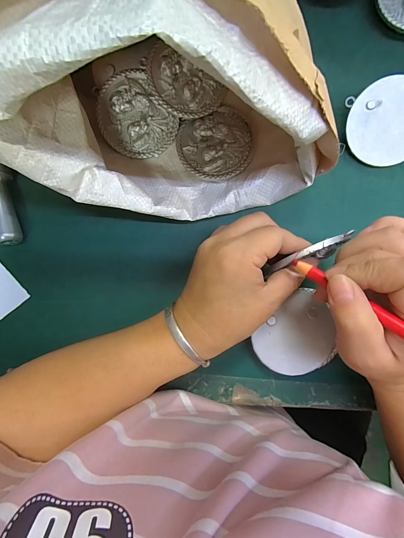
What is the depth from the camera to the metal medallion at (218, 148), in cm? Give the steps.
Edges: (175, 143), (252, 143)
Physical span across the line of sight ~ 7.2 cm
Span in pixels = 252 - 175 = 77 px
Focal length ~ 270 px
Depth = focal length * physical span / span in pixels = 270 * 7.2 / 77 = 25.2 cm
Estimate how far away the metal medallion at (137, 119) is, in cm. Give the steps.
Edges: (106, 81), (161, 154)
Physical span across the line of sight ~ 8.4 cm
Span in pixels = sqrt((161 - 106)**2 + (154 - 81)**2) = 91 px
Depth = focal length * physical span / span in pixels = 270 * 8.4 / 91 = 24.9 cm
